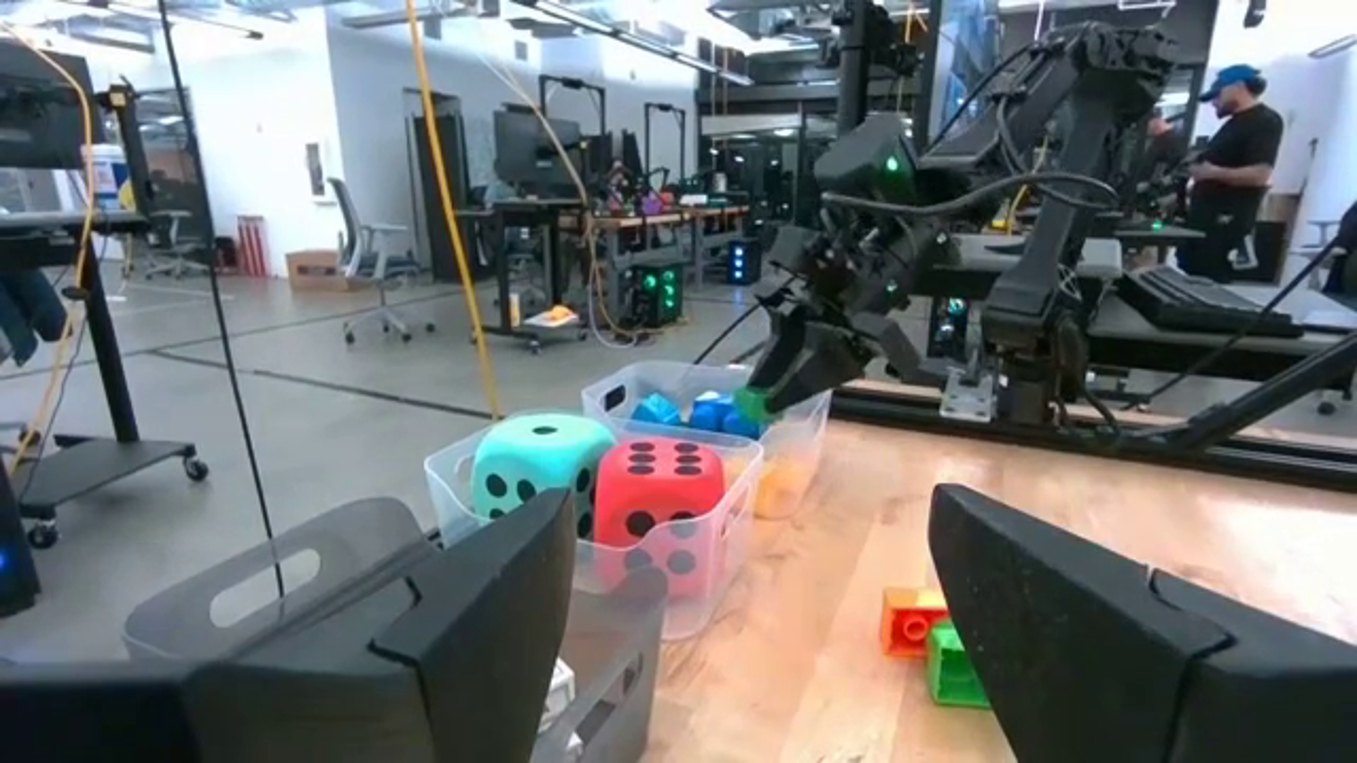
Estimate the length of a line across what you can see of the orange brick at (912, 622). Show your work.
Real size ~ 3.6 cm
Opposite edges: (911, 655), (915, 589)
Apparent size = sqrt((915 - 911)**2 + (655 - 589)**2) = 66 px
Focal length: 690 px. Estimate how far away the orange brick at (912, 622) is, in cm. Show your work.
Distance from the camera = focal length * real size / apparent size = 690 * 3.6 / 66 = 37.6 cm
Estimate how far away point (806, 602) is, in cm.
43.5
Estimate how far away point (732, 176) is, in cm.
527.0
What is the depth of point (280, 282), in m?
5.778
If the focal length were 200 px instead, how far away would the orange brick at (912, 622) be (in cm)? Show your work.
Distance from the camera = focal length * real size / apparent size = 200 * 3.6 / 66 = 10.9 cm
